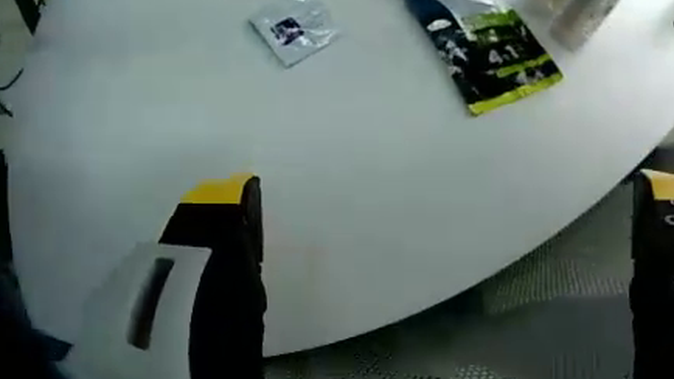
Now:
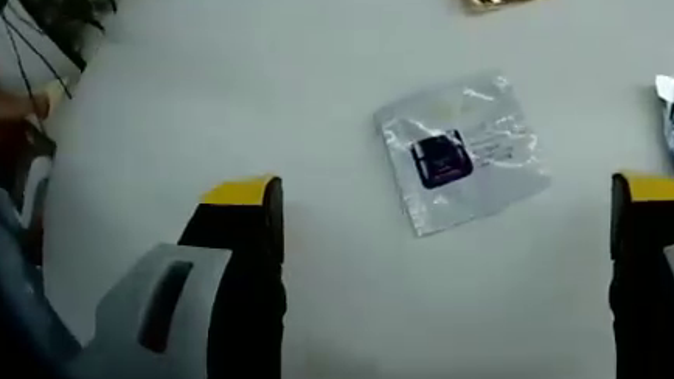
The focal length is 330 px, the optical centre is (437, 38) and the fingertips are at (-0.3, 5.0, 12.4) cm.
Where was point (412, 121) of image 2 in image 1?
[267, 18]
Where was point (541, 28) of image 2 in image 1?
out of view
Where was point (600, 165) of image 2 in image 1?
[372, 23]
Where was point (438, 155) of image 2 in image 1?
[286, 29]
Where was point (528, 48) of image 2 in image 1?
out of view
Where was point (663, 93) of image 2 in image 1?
out of view
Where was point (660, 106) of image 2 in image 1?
out of view
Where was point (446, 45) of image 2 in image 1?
out of view
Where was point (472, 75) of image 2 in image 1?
out of view
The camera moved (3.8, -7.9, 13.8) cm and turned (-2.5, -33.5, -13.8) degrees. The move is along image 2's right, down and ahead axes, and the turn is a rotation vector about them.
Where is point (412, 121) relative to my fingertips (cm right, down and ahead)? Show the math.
In image 1: (267, 18)
Lens distortion: significant, but it mostly cancels in the depth
With the camera's turn undone = (267, 18) rotated by (2.5, 33.5, 13.8) degrees = (481, -8)
Shift in y = -8 - 121 = -129 px
Pixels from centre = -8 - 38 = -46 px
Depth = (focal length × move down - pixels from centre × move ahead) / shift = (330 × (-7.9) - (-46) × 13.8) / (-129) = (-2607 - (-634.8)) / (-129) = -1972.2 / (-129) = 15.3 cm
Right of the camera ≈ -1.2 cm
Down from the camera ≈ 4.0 cm
From the fingertips = (right, down, depth) - fingertips = (-1.2, 4.0, 15.3) - (-0.3, 5.0, 12.4) = (-0.9, -1.0, 2.9) cm
Would closing now pinch that exact spot? no
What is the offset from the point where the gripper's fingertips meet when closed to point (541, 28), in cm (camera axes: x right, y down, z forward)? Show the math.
In image 1: out of view, so can't triangulate
Estimated depth ≈ 18.1 cm
Right of the camera ≈ 5.9 cm
Down from the camera ≈ -0.5 cm
From the fingertips = (right, down, depth) - fingertips = (5.9, -0.5, 18.1) - (-0.3, 5.0, 12.4) = (6.2, -5.5, 5.7) cm
Would closing now pinch that exact spot? no
